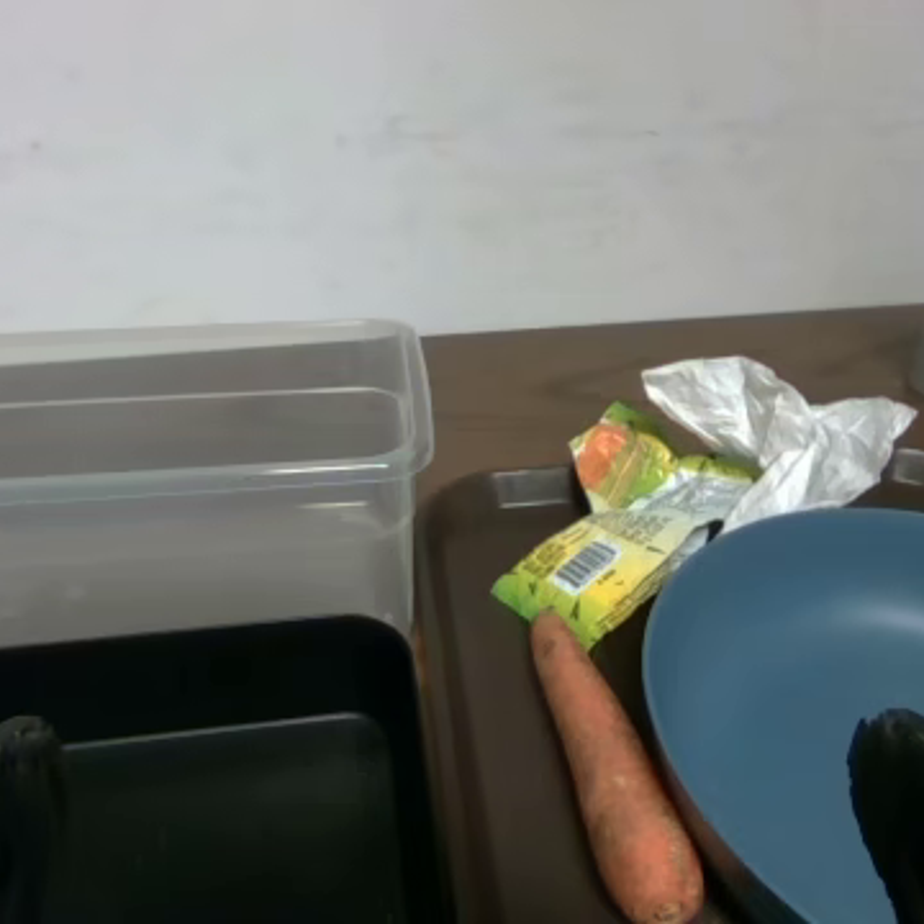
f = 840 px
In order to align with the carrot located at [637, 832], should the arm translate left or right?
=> For the carrot located at [637, 832], it's right.
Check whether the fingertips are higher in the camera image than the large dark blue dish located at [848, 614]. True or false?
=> False.
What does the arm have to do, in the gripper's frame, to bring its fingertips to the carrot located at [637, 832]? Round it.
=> The TCP reaches the carrot located at [637, 832] after a tool-frame translation of 2 inches right, 5 inches down and 4 inches forward.
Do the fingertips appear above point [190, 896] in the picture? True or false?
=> True.
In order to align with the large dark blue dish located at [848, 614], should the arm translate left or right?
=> For the large dark blue dish located at [848, 614], it's right.
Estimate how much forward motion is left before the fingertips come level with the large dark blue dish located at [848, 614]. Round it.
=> 8 inches from the fingertips.
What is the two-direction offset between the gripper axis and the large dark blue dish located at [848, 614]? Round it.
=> The in-plane displacement from the gripper axis to the large dark blue dish located at [848, 614] amounts to 6 inches right and 5 inches down.
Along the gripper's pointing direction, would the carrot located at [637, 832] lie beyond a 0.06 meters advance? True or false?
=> true
